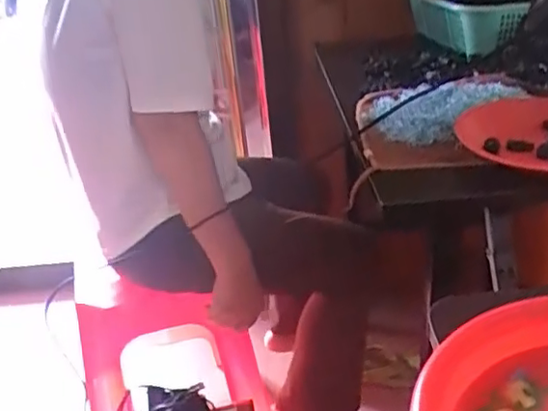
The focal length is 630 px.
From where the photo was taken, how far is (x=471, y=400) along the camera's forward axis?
382 millimetres

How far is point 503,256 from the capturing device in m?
0.789

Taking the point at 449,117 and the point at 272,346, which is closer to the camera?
the point at 449,117

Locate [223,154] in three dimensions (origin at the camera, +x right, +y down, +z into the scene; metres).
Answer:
(-0.080, -0.080, 0.998)

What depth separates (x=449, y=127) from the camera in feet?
2.496

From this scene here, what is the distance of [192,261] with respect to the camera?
96.7 centimetres

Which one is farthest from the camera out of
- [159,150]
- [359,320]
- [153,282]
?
[359,320]

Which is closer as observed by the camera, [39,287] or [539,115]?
[539,115]

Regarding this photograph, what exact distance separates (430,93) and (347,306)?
20.51 inches

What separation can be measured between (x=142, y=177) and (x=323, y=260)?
14.91 inches

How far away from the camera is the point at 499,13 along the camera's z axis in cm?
97.5

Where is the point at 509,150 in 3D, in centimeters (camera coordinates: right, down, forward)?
(26.5, -6.1, 69.4)

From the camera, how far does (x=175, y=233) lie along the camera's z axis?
36.88 inches

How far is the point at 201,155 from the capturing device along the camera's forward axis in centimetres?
93.1

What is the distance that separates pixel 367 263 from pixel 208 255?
41.6 centimetres

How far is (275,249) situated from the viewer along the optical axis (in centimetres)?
112.4

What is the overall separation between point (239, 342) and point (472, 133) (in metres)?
0.626

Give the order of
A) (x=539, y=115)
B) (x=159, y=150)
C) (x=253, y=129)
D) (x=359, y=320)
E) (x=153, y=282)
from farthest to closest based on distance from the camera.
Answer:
(x=253, y=129), (x=359, y=320), (x=153, y=282), (x=159, y=150), (x=539, y=115)

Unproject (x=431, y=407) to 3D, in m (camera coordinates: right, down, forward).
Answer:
(0.087, 0.112, 0.345)

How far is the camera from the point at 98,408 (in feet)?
3.732

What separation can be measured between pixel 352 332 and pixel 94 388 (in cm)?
48.1

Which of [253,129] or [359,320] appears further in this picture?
[253,129]

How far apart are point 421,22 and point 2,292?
4.697 feet
